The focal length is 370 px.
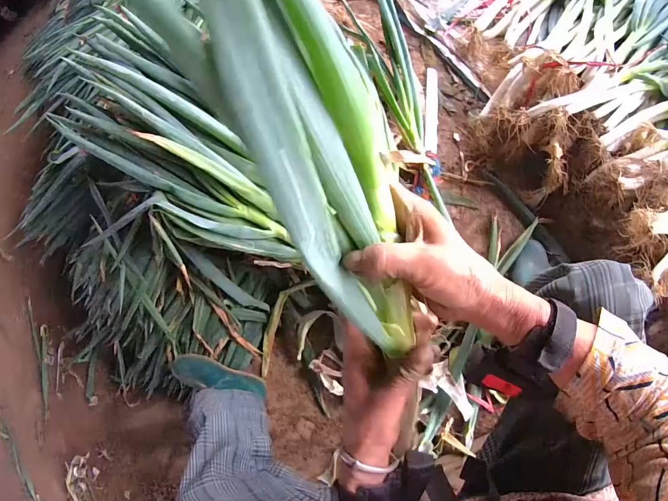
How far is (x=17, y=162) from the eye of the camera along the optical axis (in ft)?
4.94

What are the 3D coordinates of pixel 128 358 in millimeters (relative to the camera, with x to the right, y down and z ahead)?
(-640, 334, 982)

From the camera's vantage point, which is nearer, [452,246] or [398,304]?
[452,246]

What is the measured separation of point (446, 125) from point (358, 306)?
0.73m

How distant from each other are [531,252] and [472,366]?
1.686 feet

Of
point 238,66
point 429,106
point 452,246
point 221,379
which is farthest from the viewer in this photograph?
point 429,106

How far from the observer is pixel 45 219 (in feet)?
2.68

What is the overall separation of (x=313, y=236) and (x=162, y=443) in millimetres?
1042

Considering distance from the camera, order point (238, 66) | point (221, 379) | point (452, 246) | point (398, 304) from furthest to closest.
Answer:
point (221, 379)
point (398, 304)
point (452, 246)
point (238, 66)

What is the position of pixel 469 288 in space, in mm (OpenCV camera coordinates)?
(87, 23, 224)

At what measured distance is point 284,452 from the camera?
806 millimetres

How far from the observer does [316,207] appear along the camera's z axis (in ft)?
0.69

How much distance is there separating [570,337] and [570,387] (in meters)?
0.05

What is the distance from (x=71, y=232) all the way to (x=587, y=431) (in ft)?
3.98

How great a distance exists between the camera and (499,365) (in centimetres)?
26.6

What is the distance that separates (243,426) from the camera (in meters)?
0.56

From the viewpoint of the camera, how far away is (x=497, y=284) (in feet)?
0.76

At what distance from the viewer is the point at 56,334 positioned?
114.7cm

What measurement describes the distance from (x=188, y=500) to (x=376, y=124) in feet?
2.35

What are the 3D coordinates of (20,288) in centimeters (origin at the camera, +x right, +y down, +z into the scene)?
(-154.6, 16.3, 131.6)

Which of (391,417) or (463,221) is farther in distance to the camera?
(463,221)

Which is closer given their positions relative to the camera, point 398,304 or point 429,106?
point 398,304

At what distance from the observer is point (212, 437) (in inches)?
20.09
